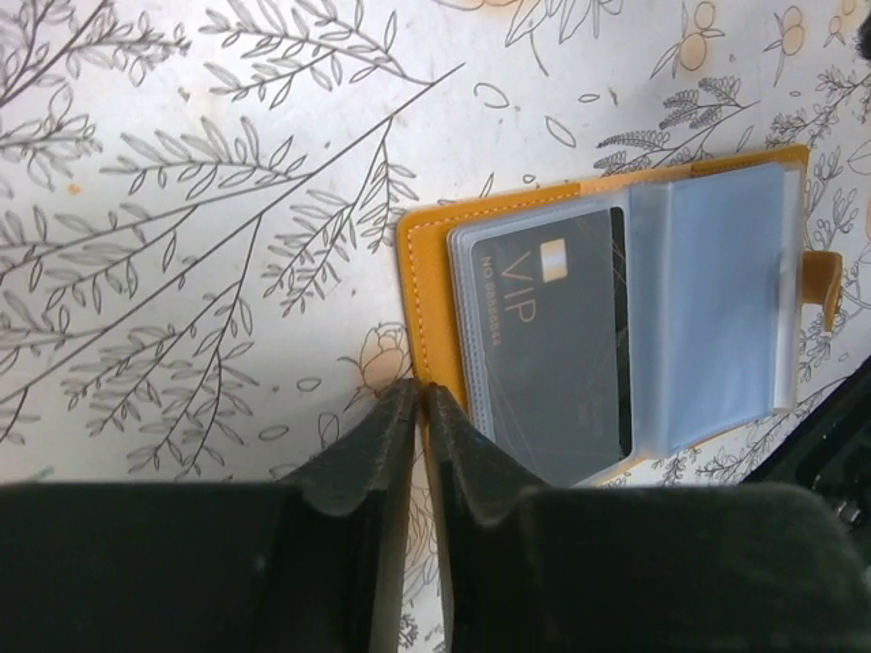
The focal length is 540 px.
Left or right: which way does the fern-printed table cover at [215, 162] travel to reach the black credit card in this shot?
right

For moving the black credit card to the fern-printed table cover at [215, 162], state the direction in the image: up or down.
up

